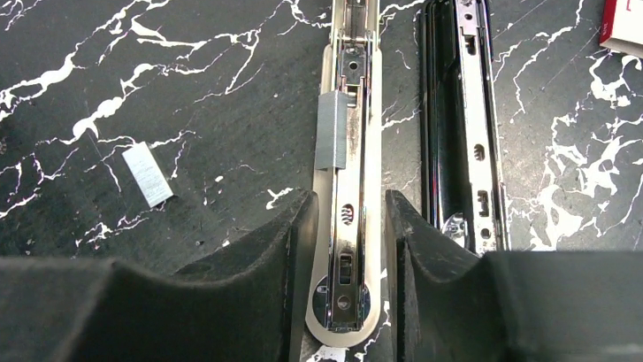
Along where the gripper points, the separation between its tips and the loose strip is 3.1 centimeters.
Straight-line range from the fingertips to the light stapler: 7.0 centimeters.
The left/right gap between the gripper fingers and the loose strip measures 10.1 centimeters to the left.
